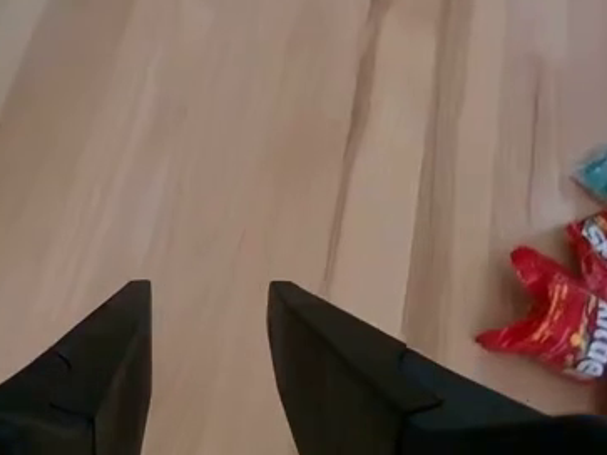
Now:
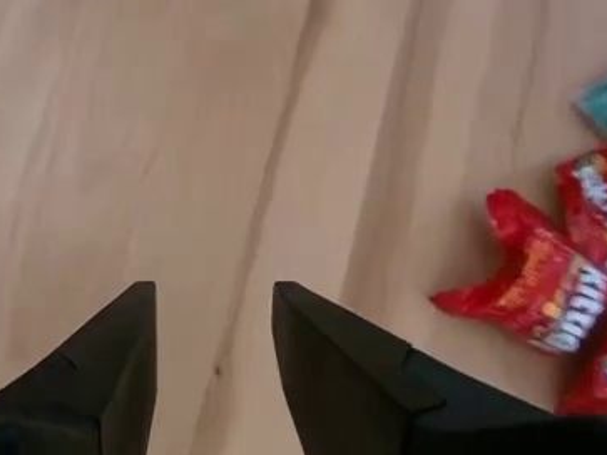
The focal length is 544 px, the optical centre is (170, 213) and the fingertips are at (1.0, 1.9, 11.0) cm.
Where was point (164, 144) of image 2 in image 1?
[251, 224]
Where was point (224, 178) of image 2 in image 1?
[299, 248]
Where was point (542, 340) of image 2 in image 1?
[574, 368]
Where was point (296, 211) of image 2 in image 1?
[358, 272]
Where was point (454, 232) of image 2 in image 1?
[489, 285]
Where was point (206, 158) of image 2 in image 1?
[283, 233]
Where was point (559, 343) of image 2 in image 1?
[589, 370]
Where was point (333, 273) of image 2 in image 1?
[393, 321]
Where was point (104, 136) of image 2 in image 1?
[206, 219]
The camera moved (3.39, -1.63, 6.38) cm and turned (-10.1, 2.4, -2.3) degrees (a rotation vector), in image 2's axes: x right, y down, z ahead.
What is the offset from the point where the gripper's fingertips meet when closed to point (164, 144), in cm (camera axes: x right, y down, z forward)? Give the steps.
Same point in image 1: (251, 224)
Lens distortion: small
Corrected for the turn = (251, 224) rotated by (10.1, -2.4, 2.3) degrees = (230, 130)
Shift in x = 230 - 164 = 66 px
Pixels from centre = 230 - 170 = 60 px
Depth = (focal length * move right - pixels from centre * move ahead) / shift = (544 * 3.39 - 60 * 6.38) / 66 = (1844.16 - 382.8) / 66 = 1461.36 / 66 = 22.1 cm
Right of the camera = (x - centre x) * depth / focal length = (164 - 170) * 22.1 / 544 = -0.2 cm
Down from the camera = (y - centre y) * depth / focal length = (144 - 213) * 22.1 / 544 = -2.8 cm
Offset = (right, down, depth) - fingertips = (-0.2, -2.8, 22.1) - (1.0, 1.9, 11.0) = (-1.2, -4.7, 11.1) cm
Between the fingers? no
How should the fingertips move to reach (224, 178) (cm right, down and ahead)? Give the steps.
Same point in image 1: (299, 248)
Lens distortion: small
Corrected for the turn = (299, 248) rotated by (10.1, -2.4, 2.3) degrees = (276, 157)
Shift in x = 276 - 224 = 52 px
Pixels from centre = 276 - 170 = 106 px
Depth = (focal length * move right - pixels from centre * move ahead) / shift = (544 * 3.39 - 106 * 6.38) / 52 = (1844.16 - 676.28) / 52 = 1167.88 / 52 = 22.5 cm
Right of the camera = (x - centre x) * depth / focal length = (224 - 170) * 22.5 / 544 = 2.2 cm
Down from the camera = (y - centre y) * depth / focal length = (178 - 213) * 22.5 / 544 = -1.4 cm
Offset = (right, down, depth) - fingertips = (2.2, -1.4, 22.5) - (1.0, 1.9, 11.0) = (1.2, -3.3, 11.5) cm
Between the fingers? no
